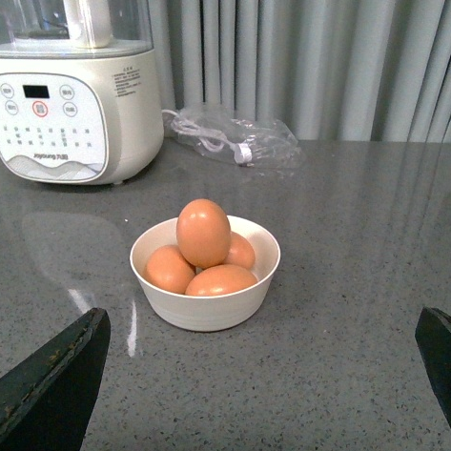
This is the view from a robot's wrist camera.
remaining end effector advance to the white bowl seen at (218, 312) (cm) ... 13.2
the white bowl left/right from fingers (cm) ... 1.3 to the left
the egg seen at (203, 226) offset left or right of the jaws (cm) ... 2.5 to the left
the egg seen at (203, 226) distance from lens (cm) ... 28.7
